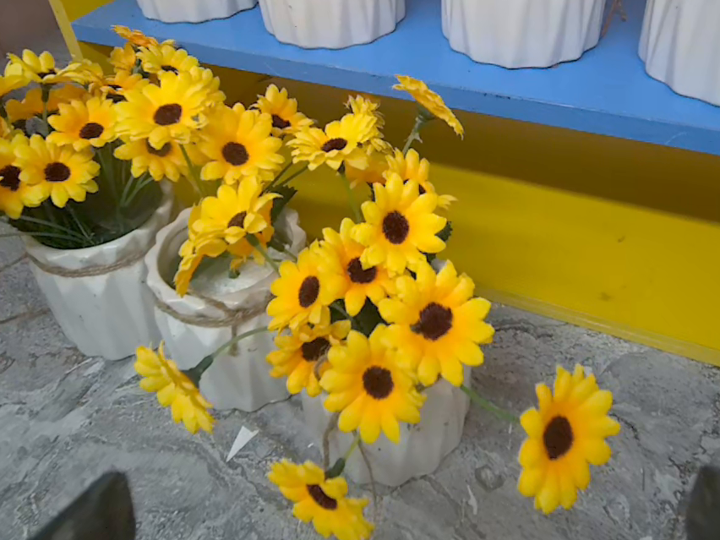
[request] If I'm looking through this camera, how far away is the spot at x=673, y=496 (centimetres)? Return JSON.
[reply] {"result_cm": 28.3}
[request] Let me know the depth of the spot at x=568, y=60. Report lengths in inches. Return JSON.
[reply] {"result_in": 11.4}
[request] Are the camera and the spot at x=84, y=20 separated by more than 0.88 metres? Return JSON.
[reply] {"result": false}
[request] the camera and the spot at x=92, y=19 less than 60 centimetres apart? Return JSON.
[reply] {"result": true}
